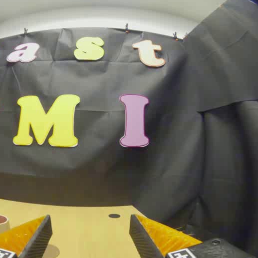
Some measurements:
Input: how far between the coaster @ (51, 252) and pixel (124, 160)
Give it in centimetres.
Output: around 57.1 centimetres
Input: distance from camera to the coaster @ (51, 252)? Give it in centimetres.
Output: around 26.8 centimetres
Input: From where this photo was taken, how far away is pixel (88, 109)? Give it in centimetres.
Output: around 79.3 centimetres
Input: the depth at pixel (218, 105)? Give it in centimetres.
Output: around 80.2 centimetres
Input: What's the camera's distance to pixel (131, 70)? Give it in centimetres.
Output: around 92.4 centimetres
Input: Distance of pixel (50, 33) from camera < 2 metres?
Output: yep
